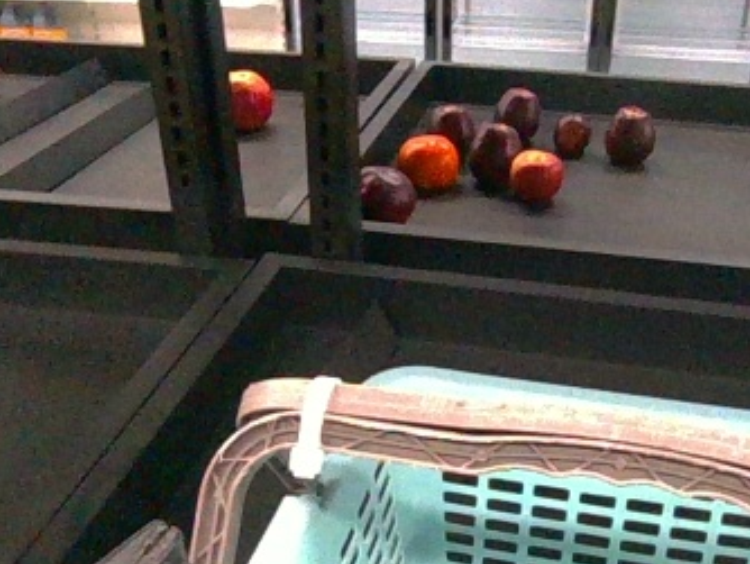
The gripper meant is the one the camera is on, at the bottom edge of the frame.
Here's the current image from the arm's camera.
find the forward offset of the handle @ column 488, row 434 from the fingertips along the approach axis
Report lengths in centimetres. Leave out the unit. 17.6
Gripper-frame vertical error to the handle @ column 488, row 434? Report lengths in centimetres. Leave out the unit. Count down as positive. 10.6
